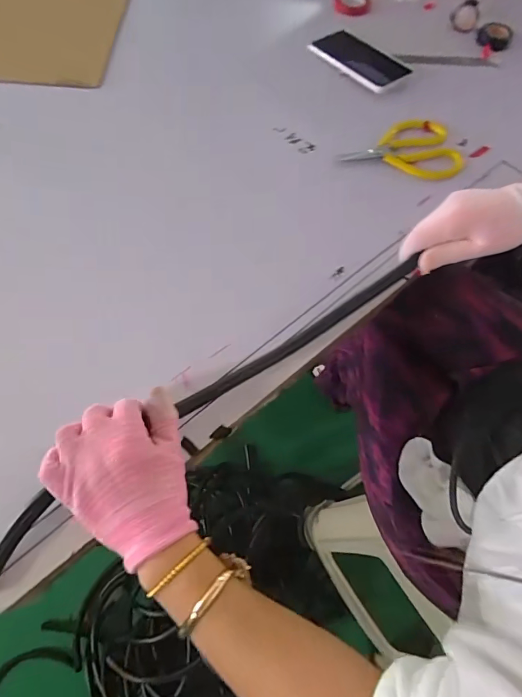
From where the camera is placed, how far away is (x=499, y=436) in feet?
1.32

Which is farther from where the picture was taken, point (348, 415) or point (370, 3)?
point (348, 415)

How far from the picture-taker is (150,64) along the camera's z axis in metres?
0.60

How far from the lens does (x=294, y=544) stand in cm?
99.3

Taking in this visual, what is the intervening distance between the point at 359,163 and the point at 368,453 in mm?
382

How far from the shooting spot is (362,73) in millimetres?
630

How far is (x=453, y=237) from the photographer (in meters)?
0.43

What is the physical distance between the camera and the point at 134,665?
838 mm

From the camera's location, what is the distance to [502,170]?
1.893ft

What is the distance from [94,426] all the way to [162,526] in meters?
0.09

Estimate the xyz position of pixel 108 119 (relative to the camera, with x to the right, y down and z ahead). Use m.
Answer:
(-0.229, -0.343, 0.629)

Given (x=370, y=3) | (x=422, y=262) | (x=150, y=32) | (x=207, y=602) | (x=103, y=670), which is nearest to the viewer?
(x=207, y=602)

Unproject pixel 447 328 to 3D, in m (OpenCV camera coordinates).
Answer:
(0.248, -0.026, 0.575)

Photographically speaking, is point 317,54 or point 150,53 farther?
point 317,54

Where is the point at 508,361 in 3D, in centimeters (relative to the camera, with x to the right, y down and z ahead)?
(30.1, 1.5, 52.9)

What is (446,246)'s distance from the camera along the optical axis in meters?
0.44

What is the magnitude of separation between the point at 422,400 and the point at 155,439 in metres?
0.35

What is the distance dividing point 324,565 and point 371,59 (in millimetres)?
943

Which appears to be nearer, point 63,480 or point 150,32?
point 63,480

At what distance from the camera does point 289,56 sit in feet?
2.16

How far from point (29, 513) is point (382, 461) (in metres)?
0.38

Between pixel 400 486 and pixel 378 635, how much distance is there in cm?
55.4

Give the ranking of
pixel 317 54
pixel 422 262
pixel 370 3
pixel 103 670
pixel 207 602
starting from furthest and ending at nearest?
pixel 103 670
pixel 370 3
pixel 317 54
pixel 422 262
pixel 207 602
